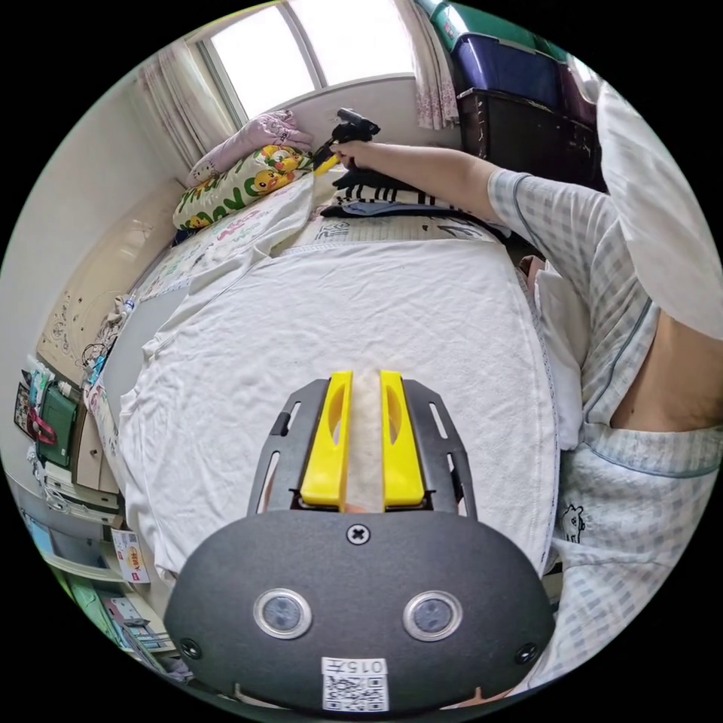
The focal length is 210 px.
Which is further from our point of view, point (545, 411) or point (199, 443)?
point (199, 443)

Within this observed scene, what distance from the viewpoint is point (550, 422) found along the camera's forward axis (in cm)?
20.7

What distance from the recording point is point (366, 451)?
9.31 inches

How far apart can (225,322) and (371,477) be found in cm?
43.4

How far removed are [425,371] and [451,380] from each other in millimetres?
34

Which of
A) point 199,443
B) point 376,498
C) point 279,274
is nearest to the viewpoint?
point 376,498

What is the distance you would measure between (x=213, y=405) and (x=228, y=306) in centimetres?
24.9

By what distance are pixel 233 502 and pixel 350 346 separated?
0.959ft

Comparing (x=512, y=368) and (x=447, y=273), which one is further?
(x=447, y=273)

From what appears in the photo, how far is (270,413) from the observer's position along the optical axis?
0.931 feet

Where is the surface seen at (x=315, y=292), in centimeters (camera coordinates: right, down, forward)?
(-9.0, -14.2, 37.6)

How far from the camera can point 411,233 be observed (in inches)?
17.57

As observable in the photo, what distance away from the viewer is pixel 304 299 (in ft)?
1.23

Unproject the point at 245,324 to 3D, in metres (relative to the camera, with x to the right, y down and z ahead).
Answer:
(-0.241, -0.088, 0.386)

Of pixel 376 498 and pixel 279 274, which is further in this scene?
pixel 279 274

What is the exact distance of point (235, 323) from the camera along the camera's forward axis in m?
0.40

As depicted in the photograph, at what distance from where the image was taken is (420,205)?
45.4 centimetres

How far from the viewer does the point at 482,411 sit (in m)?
0.23

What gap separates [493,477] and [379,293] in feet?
1.02

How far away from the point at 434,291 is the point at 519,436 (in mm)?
242

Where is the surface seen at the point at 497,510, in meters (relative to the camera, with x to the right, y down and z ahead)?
(0.147, 0.157, 0.174)

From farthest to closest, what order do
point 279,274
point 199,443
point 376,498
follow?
point 279,274 > point 199,443 > point 376,498

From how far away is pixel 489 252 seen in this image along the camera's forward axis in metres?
0.35
